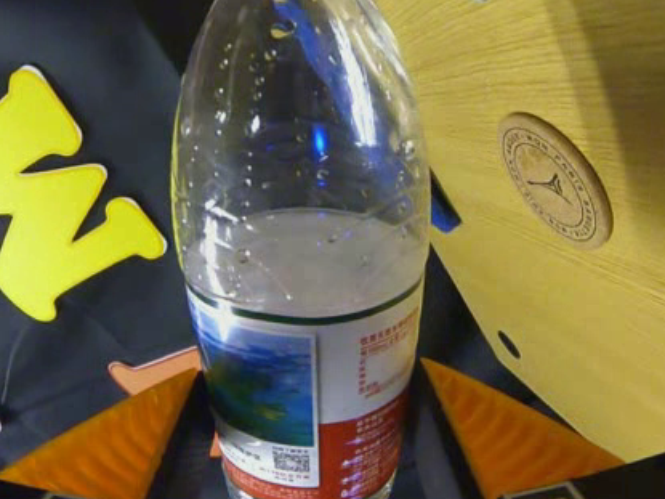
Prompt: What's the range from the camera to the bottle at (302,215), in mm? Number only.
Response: 97

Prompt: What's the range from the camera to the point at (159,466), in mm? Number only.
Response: 97

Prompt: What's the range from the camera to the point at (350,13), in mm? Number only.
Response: 93

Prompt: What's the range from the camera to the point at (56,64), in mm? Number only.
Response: 523

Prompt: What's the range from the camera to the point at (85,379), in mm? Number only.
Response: 733

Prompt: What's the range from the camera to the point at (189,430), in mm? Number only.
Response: 118

